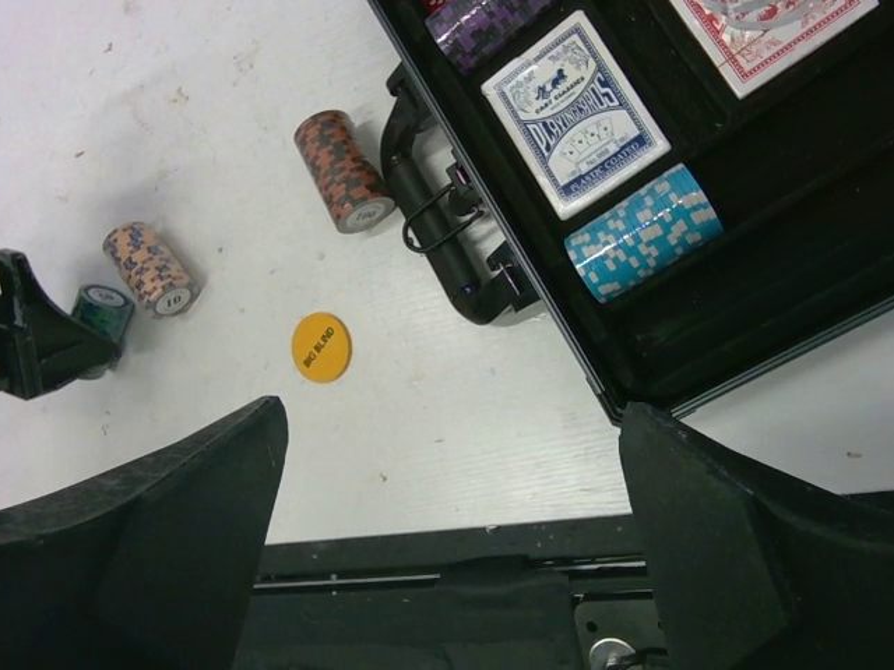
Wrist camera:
How deep is the black frame rail at (435,559) relative to the fingertips, in the gripper's pointing direction? 5.9 cm along the approach axis.
Q: how far are the fingertips from the blue card deck at (576,112)? I'd put it at 22.3 cm.
Do we move right or left to line up with the black frame rail at (435,559)? Left, no doubt.
Which way, and how far, should the hand shift sideways to be centered on the case handle at (442,224)? My estimate is 0.9 cm left.
